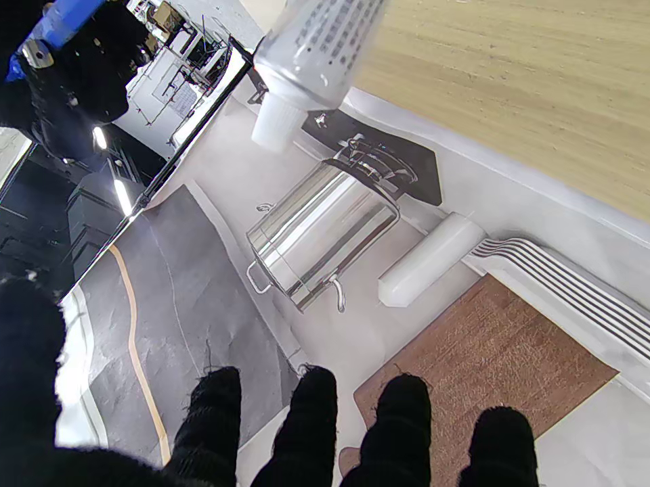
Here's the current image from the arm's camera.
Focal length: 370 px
| depth reading for point column 472, row 420 | 460 mm |
| camera-to-point column 443, row 360 distance | 500 mm |
| point column 518, row 147/point column 62, row 42 farther from lens | point column 518, row 147 |
| depth reading for point column 137, row 377 | 800 mm |
| sensor-to-point column 266, row 398 distance | 586 mm |
| direct distance point column 266, row 398–point column 472, row 420 | 300 mm |
